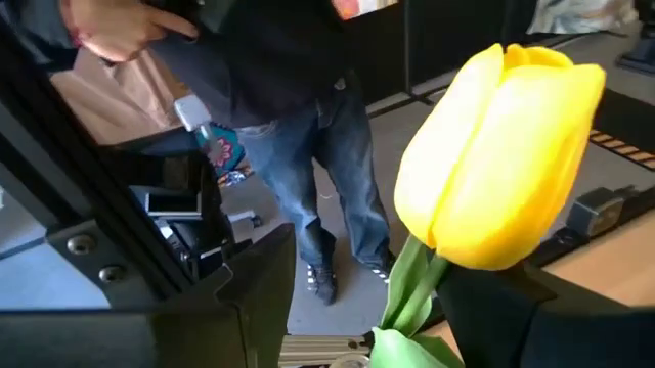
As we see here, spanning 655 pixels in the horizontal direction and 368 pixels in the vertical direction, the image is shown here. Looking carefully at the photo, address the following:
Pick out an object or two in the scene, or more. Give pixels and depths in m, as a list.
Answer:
- bloom [499, 164]: 0.066 m

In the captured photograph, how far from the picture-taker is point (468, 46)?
240.8cm

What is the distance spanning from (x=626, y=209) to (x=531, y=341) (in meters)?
0.511

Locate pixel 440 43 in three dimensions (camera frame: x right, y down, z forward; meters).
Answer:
(0.792, -0.951, 2.277)

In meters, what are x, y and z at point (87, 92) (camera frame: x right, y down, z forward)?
(-0.869, -0.323, 1.196)

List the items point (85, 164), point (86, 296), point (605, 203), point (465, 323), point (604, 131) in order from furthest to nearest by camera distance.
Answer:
point (604, 131)
point (86, 296)
point (605, 203)
point (85, 164)
point (465, 323)

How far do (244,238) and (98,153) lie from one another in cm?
159.8

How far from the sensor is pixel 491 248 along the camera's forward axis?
0.067 m

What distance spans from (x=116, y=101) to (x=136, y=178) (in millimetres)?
1070

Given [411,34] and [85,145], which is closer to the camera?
[85,145]

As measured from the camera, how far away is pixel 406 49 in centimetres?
219.1

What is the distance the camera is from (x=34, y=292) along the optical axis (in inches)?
63.52

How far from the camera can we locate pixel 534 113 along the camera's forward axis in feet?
0.209

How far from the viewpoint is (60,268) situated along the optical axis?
1.701m

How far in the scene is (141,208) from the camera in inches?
6.32

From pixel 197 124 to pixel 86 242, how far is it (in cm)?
129.9

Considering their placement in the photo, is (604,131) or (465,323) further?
(604,131)

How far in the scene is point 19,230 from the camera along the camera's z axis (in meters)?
1.955
